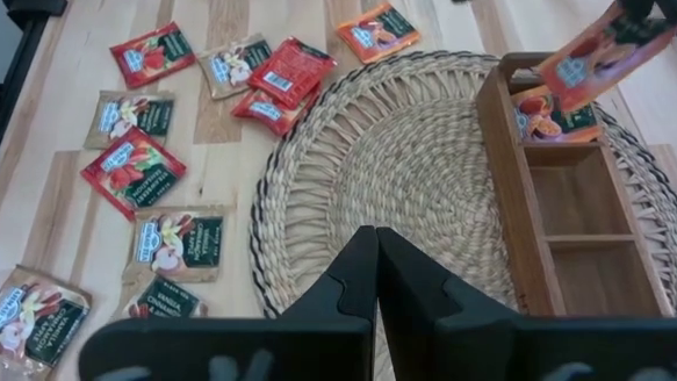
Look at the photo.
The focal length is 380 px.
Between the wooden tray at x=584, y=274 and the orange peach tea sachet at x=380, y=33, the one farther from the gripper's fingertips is the orange peach tea sachet.
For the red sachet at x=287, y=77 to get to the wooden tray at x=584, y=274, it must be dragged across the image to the right.
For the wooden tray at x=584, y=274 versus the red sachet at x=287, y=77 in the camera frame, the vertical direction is down.
